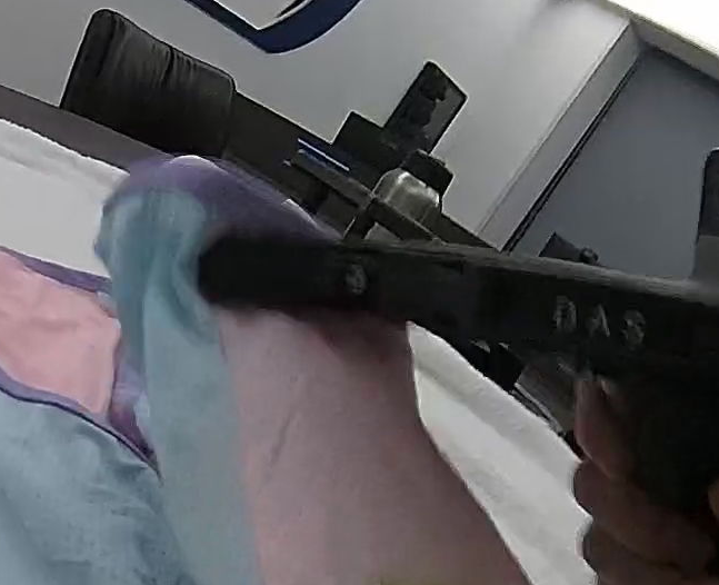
**Question:** distance camera the spot at <550, 533>
(Unit: feet)
**Answer:** 2

**Question:** Say how far the spot at <531, 177> is from the spot at <177, 297>. (Unit: feet)
**Answer:** 15

**Question:** What's the camera's distance to the spot at <431, 33> (feet)?
**Answer:** 14

**Question:** Where along the depth axis is the spot at <531, 177>, counting from the camera (feet)?
**Answer:** 15

**Question:** Say which is nearer to the lens: the spot at <177, 297> or the spot at <447, 119>.
**Answer:** spot at <177, 297>

**Question:** Depth reading at the spot at <69, 51> (feet)?
**Answer:** 9

